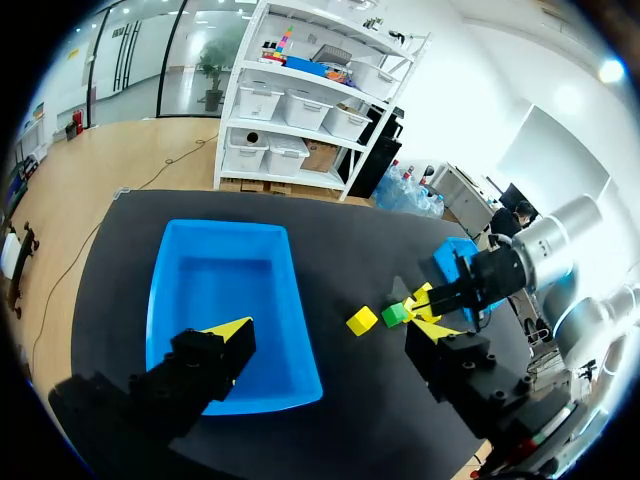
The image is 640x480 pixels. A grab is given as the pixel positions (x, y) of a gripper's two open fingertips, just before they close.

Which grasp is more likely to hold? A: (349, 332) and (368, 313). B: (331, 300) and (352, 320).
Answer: A

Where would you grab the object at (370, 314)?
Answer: [[349, 312], [368, 333]]

